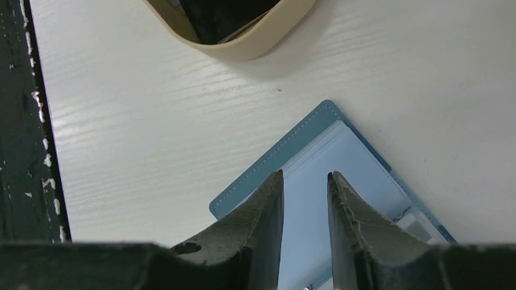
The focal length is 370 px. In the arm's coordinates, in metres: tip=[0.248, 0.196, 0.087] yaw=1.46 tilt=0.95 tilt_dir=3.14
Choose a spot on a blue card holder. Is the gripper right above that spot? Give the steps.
Blue card holder: pixel (324, 153)
Spot straight below the gripper: (325, 171)
Gap right in the picture ~ 0.001 m
Gap up in the picture ~ 0.011 m
Picture right, in the arm's axes = (cos(yaw), sin(yaw)) = (cos(1.46), sin(1.46)) = (0.111, 0.994)
Picture up, in the arm's axes = (-sin(yaw), cos(yaw)) = (-0.994, 0.111)
Move = gap right * picture right + gap up * picture up = 0.001 * (0.111, 0.994) + 0.011 * (-0.994, 0.111) = (-0.011, 0.002) m
Target = tip + move = (0.248, 0.196) + (-0.011, 0.002) = (0.237, 0.198) m
Length of the move = sqrt((-0.011)**2 + 0.002**2) = 0.011 m
Lined up (within 0.02 m)? 0.011 < 0.02, so yes
